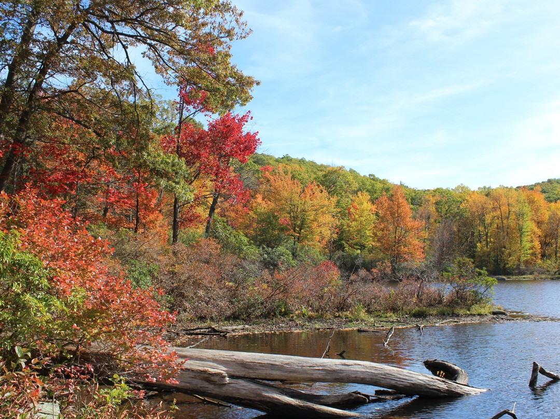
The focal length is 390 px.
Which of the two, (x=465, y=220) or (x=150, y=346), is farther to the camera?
(x=465, y=220)

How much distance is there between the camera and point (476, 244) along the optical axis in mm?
63094

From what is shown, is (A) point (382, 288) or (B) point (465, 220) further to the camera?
(B) point (465, 220)

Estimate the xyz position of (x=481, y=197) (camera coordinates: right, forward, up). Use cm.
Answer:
(3411, 6588, 198)

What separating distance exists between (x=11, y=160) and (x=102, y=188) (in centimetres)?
562

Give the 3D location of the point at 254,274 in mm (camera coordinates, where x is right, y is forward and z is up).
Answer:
(-1234, 18703, -3129)

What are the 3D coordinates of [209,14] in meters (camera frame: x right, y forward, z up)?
(-2.15, 11.83, 5.94)

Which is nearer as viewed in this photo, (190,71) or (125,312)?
(125,312)

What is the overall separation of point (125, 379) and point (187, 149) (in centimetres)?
1390

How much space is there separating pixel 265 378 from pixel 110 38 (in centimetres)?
1130

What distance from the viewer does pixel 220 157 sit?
1997 cm

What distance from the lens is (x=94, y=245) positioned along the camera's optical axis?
614 cm

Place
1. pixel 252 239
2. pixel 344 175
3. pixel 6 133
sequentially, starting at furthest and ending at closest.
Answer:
1. pixel 344 175
2. pixel 252 239
3. pixel 6 133

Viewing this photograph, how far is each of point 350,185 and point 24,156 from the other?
5352 centimetres

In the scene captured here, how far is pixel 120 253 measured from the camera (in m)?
15.2

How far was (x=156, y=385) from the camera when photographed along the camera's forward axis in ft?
24.8

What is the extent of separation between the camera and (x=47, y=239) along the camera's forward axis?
17.7 feet

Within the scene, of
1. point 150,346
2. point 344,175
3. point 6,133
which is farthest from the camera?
point 344,175

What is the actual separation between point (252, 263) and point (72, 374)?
14.6 meters

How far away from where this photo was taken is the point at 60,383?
5527 mm

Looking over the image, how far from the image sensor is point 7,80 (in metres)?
11.1

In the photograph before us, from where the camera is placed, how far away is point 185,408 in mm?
7746

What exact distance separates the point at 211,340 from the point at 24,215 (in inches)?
361
